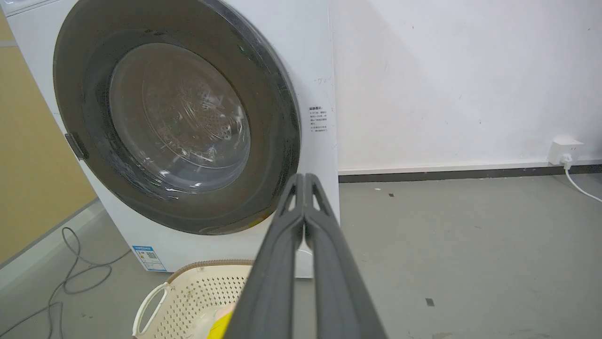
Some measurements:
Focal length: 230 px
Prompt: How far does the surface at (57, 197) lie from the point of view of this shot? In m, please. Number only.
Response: 0.920

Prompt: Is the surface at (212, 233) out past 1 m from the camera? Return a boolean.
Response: False

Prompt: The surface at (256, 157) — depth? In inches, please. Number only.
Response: 17.1

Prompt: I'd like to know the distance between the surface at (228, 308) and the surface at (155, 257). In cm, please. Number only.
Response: 28.8

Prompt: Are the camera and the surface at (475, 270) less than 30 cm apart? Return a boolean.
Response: False

